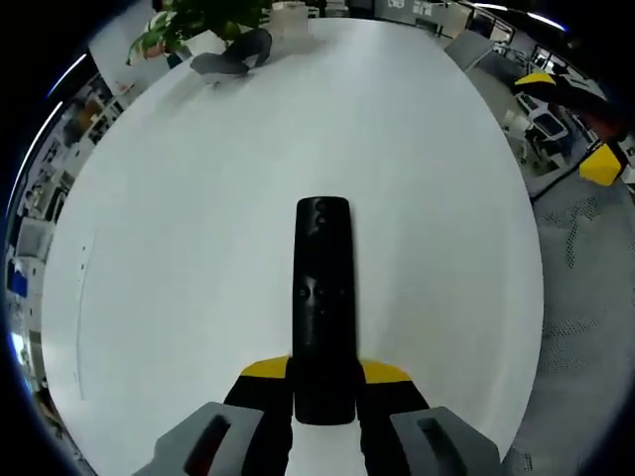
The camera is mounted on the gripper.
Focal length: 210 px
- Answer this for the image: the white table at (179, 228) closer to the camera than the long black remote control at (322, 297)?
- No
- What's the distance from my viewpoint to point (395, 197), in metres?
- 0.160 metres.
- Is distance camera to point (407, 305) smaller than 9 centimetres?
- No
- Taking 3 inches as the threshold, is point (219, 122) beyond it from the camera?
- Yes
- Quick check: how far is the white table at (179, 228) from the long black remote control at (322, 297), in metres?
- About 0.150 metres, straight-line.
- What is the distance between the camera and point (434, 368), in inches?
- Close to 4.7 inches.
